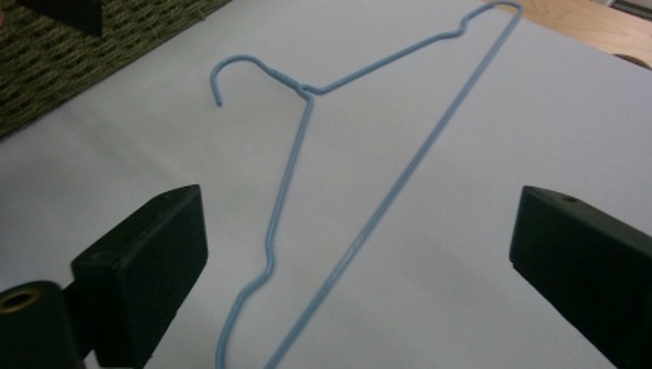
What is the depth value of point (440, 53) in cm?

30.3

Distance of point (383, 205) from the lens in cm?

23.5

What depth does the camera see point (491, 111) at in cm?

26.9

